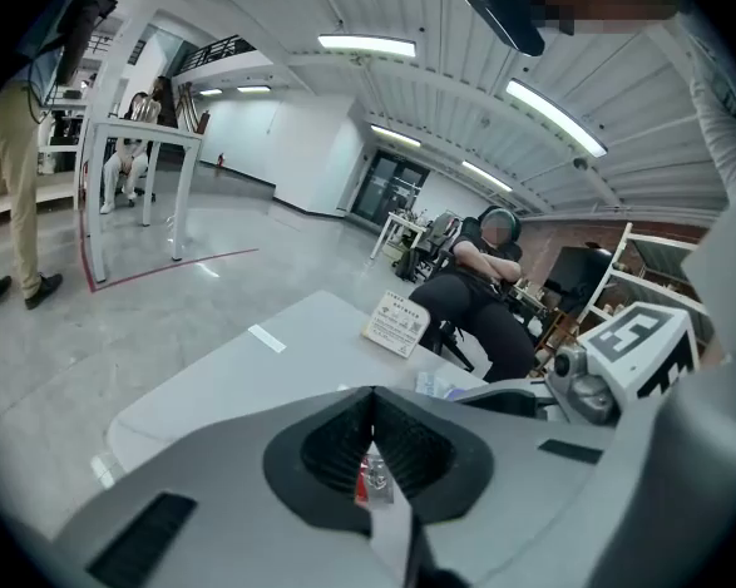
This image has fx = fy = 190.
[request] Need depth of the surface at (543, 362) from the camera.
[reply] Approximately 4.8 ft
[request] I need the actual distance from the surface at (475, 355) to the surface at (291, 271), not the on-screen one.
[reply] Approximately 6.0 ft
[request] I'd like to know how much farther the surface at (324, 171) is than the surface at (504, 151) from where the camera is.
[reply] Approximately 3.8 ft
[request] Roughly how far is the surface at (543, 362) from the surface at (504, 151) in the actual scene?
[reply] Approximately 11.8 ft
[request] Give the depth of the surface at (475, 355) relative to the camera.
[reply] Approximately 5.2 ft
[request] Which would the camera see as farther away: the surface at (484, 365) or the surface at (291, 390)?
[reply] The surface at (484, 365)
[request] Say the depth of the surface at (291, 271).
[reply] Approximately 4.8 ft
